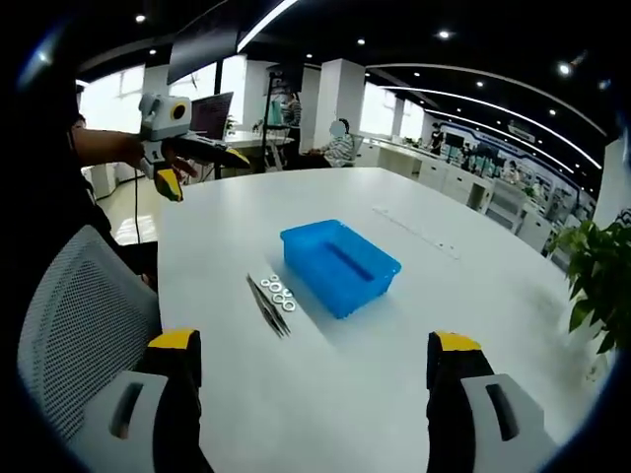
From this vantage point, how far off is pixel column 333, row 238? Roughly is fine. 16 in
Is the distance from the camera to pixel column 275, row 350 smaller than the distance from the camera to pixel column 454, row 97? yes
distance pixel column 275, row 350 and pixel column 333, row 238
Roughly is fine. 10 in
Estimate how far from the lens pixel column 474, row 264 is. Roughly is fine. 16 in
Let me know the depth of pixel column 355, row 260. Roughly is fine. 15 in
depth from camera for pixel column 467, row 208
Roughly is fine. 32 in
